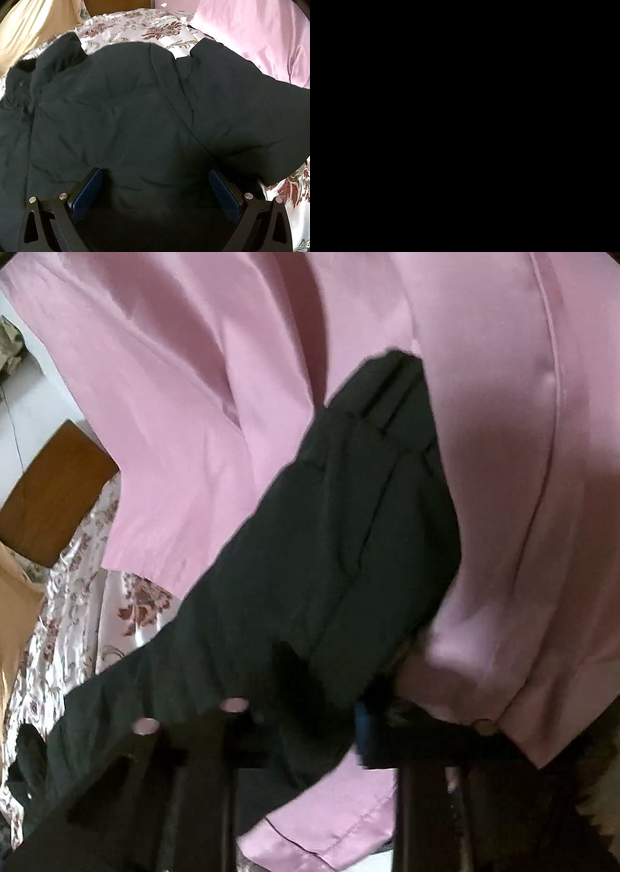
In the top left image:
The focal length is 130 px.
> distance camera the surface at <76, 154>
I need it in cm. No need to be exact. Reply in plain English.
The camera is separated from the surface at <76, 154> by 10 cm.
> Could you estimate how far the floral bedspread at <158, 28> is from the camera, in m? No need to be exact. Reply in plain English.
Measured from the camera, the floral bedspread at <158, 28> is 0.37 m away.
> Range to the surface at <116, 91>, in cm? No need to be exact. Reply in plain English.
In camera coordinates, the surface at <116, 91> has a depth of 13 cm.
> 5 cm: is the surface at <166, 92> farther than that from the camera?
yes
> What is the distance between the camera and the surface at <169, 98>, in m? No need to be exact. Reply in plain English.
The depth of the surface at <169, 98> is 0.12 m.
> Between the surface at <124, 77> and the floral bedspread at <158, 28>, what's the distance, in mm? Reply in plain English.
Measured point to point, the surface at <124, 77> and the floral bedspread at <158, 28> are 396 mm apart.
